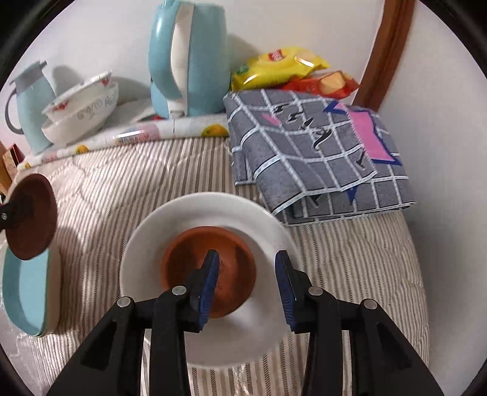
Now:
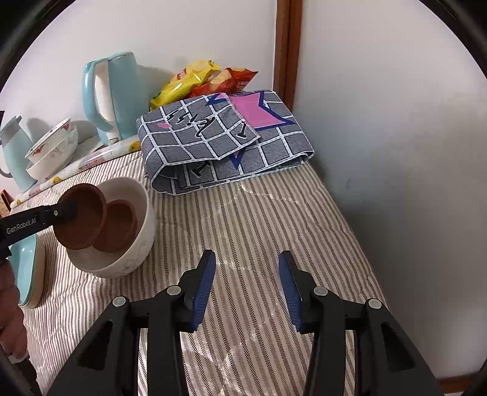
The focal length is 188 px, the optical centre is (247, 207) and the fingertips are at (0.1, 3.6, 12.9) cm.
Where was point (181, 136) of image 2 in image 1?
[298, 144]
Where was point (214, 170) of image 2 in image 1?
[330, 201]
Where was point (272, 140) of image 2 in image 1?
[384, 179]
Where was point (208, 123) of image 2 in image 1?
[325, 135]
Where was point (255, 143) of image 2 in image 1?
[370, 178]
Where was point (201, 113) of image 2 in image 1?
[317, 118]
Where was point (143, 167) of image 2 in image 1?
[227, 166]
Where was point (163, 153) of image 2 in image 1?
[296, 171]
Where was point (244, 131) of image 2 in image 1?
[362, 160]
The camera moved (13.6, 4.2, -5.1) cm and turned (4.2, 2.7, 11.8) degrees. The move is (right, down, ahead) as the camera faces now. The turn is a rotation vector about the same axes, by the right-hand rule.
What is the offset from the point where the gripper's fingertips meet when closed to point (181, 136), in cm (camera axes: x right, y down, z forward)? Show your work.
Match in image 1: (298, 144)
Lens distortion: too large to triangulate
Depth by eye ≈ 26.4 cm
Right of the camera ≈ -10.1 cm
Down from the camera ≈ -11.0 cm
From the fingertips = (right, down, depth) − fingertips = (-10.1, -11.0, 26.4) − (0.1, 3.6, 12.9) = (-10.2, -14.6, 13.5) cm
Between the fingers? no
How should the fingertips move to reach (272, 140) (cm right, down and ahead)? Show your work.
Match in image 1: (384, 179)
Lens distortion: too large to triangulate
Depth by eye ≈ 27.7 cm
Right of the camera ≈ 3.9 cm
Down from the camera ≈ -10.4 cm
From the fingertips = (right, down, depth) − fingertips = (3.9, -10.4, 27.7) − (0.1, 3.6, 12.9) = (3.8, -14.0, 14.8) cm
Between the fingers? no
